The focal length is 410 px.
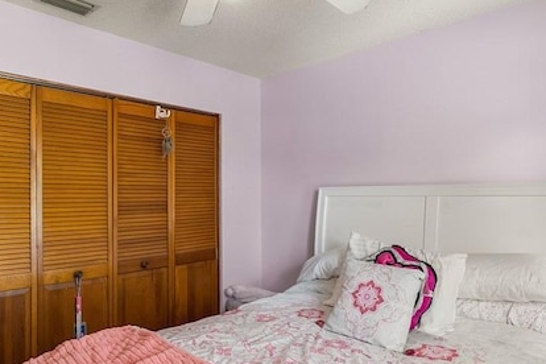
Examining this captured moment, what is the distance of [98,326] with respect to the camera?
2617 mm

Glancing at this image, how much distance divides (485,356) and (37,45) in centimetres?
276

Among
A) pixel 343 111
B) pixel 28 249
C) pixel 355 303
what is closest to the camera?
pixel 355 303

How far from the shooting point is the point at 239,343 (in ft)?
5.62

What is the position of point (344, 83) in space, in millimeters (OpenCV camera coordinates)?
(541, -740, 3115)

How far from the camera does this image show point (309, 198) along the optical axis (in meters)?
3.32

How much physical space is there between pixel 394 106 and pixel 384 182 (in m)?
0.53

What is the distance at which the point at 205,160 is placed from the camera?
3321 mm

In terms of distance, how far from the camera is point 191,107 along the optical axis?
319 centimetres

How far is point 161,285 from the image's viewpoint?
2981 millimetres

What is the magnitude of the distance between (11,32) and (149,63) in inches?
34.3

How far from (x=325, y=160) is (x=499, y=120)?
1.24 m

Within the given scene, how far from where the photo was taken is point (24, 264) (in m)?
2.31

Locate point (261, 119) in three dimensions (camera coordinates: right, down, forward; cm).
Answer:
(-10, -57, 374)

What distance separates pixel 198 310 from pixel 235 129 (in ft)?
5.02

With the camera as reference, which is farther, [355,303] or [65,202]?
[65,202]

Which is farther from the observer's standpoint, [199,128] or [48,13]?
[199,128]

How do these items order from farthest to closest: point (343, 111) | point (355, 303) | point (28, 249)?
point (343, 111)
point (28, 249)
point (355, 303)

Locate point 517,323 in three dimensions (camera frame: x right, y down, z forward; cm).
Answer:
(114, 66, 191)

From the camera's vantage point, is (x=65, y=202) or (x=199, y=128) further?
(x=199, y=128)

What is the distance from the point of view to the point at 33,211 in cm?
235

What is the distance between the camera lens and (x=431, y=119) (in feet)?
8.68

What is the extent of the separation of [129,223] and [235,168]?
1060 millimetres
